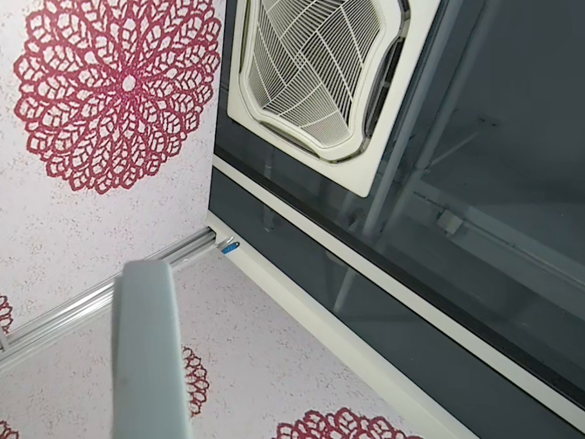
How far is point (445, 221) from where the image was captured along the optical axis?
8.039ft

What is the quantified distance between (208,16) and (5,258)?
1.683 feet

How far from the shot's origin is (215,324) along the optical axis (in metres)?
0.879

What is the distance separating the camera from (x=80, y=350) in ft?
2.497

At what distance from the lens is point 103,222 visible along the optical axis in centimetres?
76.5

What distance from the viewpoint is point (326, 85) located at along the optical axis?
6.866 feet

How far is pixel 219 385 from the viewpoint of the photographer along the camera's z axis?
787 millimetres

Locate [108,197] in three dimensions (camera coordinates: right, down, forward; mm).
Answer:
(-336, -40, 744)

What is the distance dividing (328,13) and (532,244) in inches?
49.76

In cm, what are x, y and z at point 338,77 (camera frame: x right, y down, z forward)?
(16.1, -56.8, 204.4)

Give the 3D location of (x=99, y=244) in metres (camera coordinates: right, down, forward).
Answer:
(-0.375, 0.045, 0.784)

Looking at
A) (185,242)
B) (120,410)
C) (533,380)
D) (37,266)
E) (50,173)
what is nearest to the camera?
(120,410)

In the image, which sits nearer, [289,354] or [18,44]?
[18,44]

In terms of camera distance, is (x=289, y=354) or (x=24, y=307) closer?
(x=24, y=307)

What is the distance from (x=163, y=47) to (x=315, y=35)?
4.770 ft

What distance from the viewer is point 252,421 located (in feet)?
2.481

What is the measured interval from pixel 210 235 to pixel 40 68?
565mm

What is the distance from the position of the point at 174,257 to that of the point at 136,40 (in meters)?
0.466

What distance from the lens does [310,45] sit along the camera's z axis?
2.061 m

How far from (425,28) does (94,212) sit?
4.713ft

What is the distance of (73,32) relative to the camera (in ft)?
1.795

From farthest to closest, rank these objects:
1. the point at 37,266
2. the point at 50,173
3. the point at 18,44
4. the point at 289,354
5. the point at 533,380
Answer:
the point at 533,380 → the point at 289,354 → the point at 37,266 → the point at 50,173 → the point at 18,44

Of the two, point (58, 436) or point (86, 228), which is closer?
point (58, 436)
